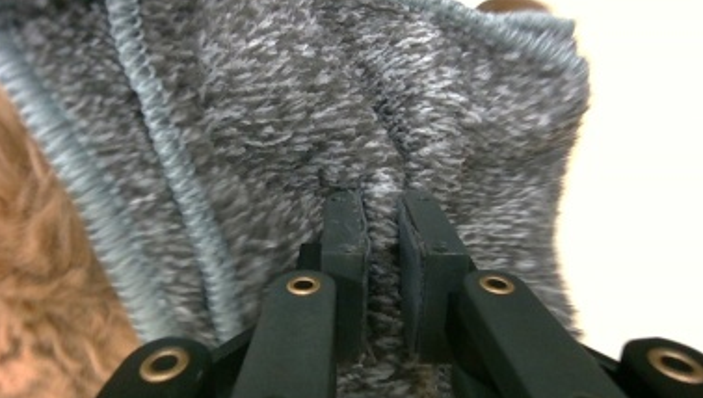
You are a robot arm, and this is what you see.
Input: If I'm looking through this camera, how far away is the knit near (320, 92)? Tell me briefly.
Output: The knit near (320, 92) appears at a camera distance of 131 mm.
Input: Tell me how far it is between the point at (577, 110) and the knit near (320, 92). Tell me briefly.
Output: distance from the point at (577, 110) to the knit near (320, 92) is roughly 94 mm
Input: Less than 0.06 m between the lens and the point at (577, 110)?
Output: no
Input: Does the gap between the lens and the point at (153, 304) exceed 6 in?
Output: no
